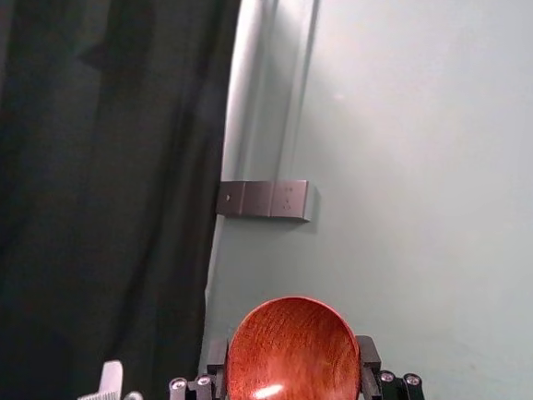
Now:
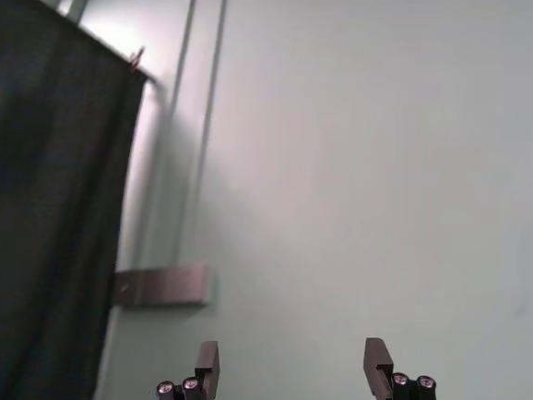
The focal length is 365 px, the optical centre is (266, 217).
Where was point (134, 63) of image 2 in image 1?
out of view
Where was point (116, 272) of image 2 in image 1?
[221, 181]
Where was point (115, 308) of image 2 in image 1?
[220, 215]
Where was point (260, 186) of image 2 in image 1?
[372, 97]
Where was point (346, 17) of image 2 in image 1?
out of view
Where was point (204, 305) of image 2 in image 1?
[305, 220]
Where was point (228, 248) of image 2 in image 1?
[332, 165]
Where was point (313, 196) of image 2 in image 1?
[435, 112]
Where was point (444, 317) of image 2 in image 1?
out of view
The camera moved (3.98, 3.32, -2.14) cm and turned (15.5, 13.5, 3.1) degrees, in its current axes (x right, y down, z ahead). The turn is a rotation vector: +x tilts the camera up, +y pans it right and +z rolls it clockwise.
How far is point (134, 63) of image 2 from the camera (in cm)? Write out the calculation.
Match in image 1: out of view, so can't triangulate
Depth ≈ 112.7 cm
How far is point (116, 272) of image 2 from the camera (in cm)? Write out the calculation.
Match in image 1: (221, 181)
Lens distortion: small
With the camera's turn undone = (221, 181) rotated by (-15.5, -13.5, -3.1) degrees = (128, 287)
Shift in y = 287 − 272 = 15 px
Pixels from centre = 287 − 217 = 70 px
Depth = (focal length × move down − pixels from centre × move ahead) ÷ shift = (365 × 3.32 − 70 × (-2.14)) ÷ 15 = (1211.8 − (-149.8)) ÷ 15 = 1361.6 ÷ 15 = 90.8 cm
